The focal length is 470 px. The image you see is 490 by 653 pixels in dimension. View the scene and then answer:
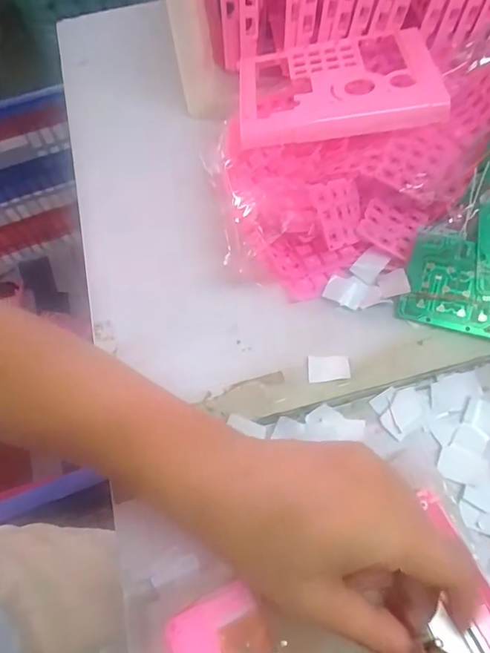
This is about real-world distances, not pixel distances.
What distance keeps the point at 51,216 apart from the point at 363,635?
1188 mm

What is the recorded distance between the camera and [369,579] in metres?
0.237

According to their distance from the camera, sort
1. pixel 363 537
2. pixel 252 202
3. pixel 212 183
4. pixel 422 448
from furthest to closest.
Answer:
pixel 212 183 → pixel 252 202 → pixel 422 448 → pixel 363 537

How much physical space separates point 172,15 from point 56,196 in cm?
77.9

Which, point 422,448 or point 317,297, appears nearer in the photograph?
point 422,448

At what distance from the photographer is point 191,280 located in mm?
391

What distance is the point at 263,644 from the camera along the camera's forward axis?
0.244 meters

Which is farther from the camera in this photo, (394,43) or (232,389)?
(394,43)

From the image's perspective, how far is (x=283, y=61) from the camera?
0.438 m

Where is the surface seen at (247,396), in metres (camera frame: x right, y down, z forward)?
(0.002, 0.051, 0.337)

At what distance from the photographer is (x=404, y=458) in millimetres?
316

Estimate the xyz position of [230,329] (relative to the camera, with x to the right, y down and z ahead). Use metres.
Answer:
(-0.011, 0.003, 0.367)

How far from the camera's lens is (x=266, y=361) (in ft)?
1.146

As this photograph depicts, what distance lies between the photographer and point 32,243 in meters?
1.222

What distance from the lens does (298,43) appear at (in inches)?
17.21

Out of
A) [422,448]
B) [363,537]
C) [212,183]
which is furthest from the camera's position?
[212,183]

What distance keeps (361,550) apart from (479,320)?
222 mm

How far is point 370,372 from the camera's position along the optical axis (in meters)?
0.338

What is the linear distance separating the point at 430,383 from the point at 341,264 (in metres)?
0.113

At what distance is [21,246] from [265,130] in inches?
40.95

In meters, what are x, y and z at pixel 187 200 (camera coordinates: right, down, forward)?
(-0.055, -0.120, 0.446)

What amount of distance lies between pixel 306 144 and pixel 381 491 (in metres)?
0.289
